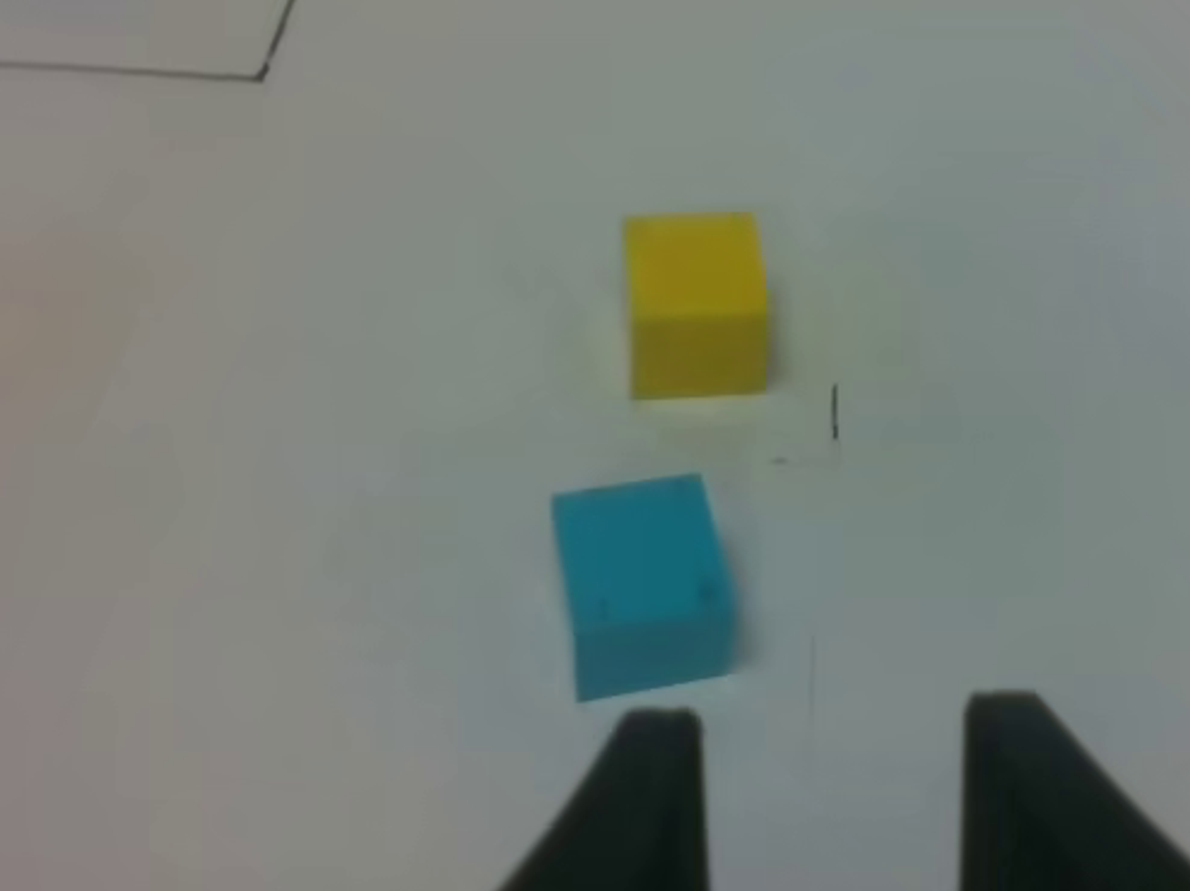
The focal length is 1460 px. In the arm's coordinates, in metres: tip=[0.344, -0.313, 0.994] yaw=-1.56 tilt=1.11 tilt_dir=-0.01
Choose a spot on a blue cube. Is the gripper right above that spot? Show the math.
Blue cube: pixel (641, 583)
Going straight down, the gripper lands: below the image
Offset right in the image ≈ -0.018 m
Offset up in the image ≈ 0.150 m
Image right, in the arm's axes = (cos(yaw), sin(yaw)) = (cos(-1.56), sin(-1.56)) = (0.011, -1.000)
Image up, in the arm's axes = (-sin(yaw), cos(yaw)) = (1.000, 0.011)
Move = offset right × image right + offset up × image up = -0.018 × (0.011, -1.000) + 0.150 × (1.000, 0.011) = (0.150, 0.020) m
Target = tip + move = (0.344, -0.313) + (0.150, 0.020) = (0.494, -0.293) m
Length of the move = √(0.150² + 0.020²) = 0.151 m
Lined up (within 0.02 m)? 0.151 ≥ 0.02, so no
